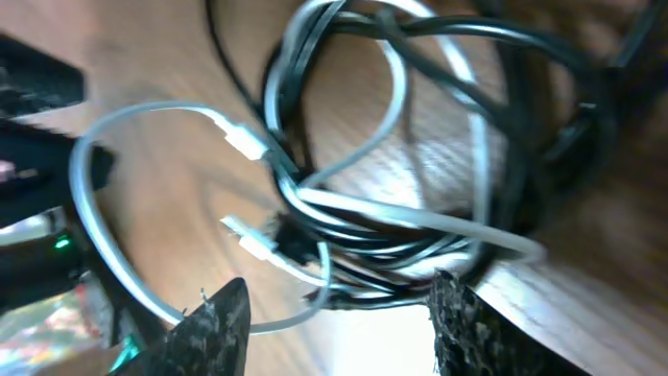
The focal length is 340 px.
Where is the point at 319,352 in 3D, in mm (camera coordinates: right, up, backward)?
(-6, -83, -169)

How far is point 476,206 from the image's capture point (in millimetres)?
107

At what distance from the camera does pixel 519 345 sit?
0.197ft

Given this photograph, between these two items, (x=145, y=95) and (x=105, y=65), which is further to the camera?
(x=105, y=65)

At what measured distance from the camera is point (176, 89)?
0.713 feet

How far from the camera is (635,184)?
82 millimetres

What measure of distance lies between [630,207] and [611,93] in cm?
2.9

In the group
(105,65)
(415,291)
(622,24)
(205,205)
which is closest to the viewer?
(622,24)

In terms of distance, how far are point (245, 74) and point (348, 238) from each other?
0.10m

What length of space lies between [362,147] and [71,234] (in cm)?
35.5

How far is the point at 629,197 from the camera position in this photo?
0.08m

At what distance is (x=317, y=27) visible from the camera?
12.9 cm

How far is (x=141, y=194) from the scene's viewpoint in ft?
0.93

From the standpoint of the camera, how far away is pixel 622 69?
0.08 meters

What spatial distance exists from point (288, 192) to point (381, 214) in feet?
0.16

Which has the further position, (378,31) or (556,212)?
(378,31)

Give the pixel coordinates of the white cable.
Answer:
(419,217)

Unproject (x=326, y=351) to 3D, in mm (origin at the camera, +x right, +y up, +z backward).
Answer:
(-2, -81, -165)
